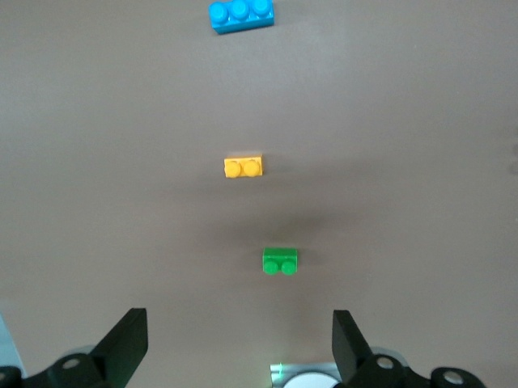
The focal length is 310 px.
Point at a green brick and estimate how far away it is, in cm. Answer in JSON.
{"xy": [280, 262], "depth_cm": 56.8}
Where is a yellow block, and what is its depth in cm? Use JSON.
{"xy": [244, 166], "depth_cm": 52.1}
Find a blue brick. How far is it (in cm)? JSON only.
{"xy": [240, 15], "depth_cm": 46.0}
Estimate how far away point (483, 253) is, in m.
0.585
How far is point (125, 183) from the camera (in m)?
0.587
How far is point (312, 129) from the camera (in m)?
0.540
